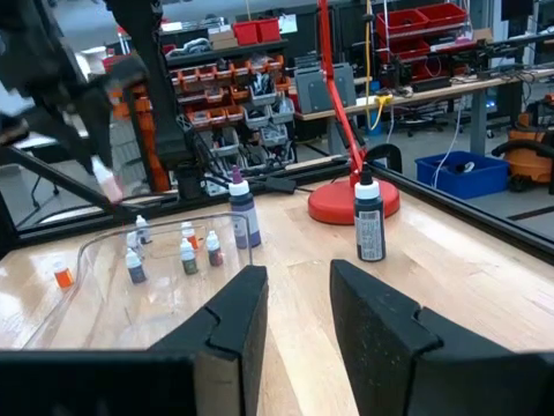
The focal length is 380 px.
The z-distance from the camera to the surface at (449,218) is 0.54 m.
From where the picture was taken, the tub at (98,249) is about 0.64 m away.
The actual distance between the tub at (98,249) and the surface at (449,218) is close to 0.57 m.
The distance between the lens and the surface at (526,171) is 2.56 m.
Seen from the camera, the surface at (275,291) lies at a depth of 0.44 m.
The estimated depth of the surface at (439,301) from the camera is 0.37 m.
